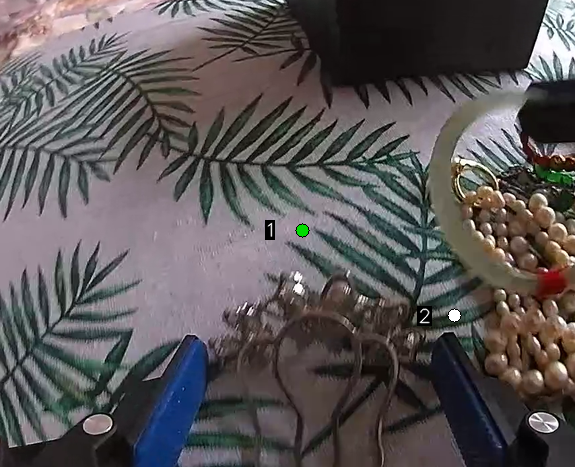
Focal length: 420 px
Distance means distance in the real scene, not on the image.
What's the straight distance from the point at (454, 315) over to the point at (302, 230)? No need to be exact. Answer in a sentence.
Measured point to point, the point at (454, 315) and the point at (302, 230) are 0.06m apart.
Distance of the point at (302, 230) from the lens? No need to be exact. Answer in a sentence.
The distance from the camera to the point at (302, 230) is 0.15m.
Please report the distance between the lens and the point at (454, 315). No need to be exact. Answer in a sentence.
The point at (454, 315) is at a depth of 0.13m.
